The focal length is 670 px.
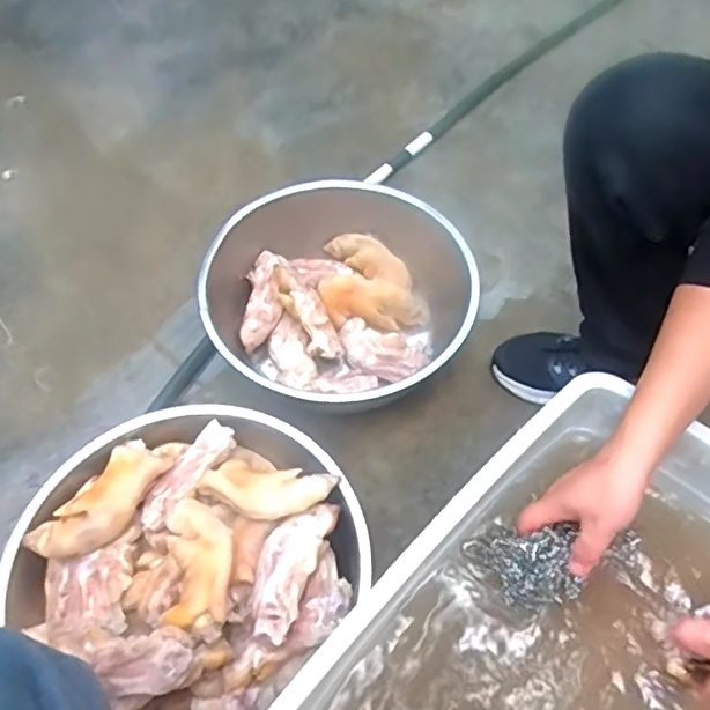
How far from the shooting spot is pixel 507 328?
3.443 feet

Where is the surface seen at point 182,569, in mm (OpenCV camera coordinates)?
(-184, 229, 717)

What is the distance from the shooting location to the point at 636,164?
0.58m

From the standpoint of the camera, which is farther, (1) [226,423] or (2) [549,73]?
(2) [549,73]

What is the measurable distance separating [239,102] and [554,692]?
1127 mm

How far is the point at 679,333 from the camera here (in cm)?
59.4

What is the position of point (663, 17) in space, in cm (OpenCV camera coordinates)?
(66.5, -72.7, 145.1)

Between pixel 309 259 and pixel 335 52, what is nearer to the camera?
pixel 309 259

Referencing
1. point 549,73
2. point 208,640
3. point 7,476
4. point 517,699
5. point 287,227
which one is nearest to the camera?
point 517,699

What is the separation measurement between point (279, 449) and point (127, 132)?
0.80 metres

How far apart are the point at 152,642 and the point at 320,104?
1010 mm

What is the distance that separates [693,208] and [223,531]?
556 mm

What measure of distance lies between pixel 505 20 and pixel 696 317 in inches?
44.35

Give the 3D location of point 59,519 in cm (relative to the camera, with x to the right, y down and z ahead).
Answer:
(-32.2, 18.0, 73.3)

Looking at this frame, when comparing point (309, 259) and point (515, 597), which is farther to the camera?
point (309, 259)

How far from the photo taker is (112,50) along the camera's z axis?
1.46 m

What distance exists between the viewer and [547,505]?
63.2 cm

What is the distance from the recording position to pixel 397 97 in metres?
1.31

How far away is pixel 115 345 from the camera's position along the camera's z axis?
3.333 ft

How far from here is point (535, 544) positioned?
0.62 metres

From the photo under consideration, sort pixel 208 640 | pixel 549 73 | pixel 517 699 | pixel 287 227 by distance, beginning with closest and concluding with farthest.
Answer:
pixel 517 699, pixel 208 640, pixel 287 227, pixel 549 73

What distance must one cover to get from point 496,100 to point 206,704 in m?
1.14

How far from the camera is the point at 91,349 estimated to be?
1.01 m
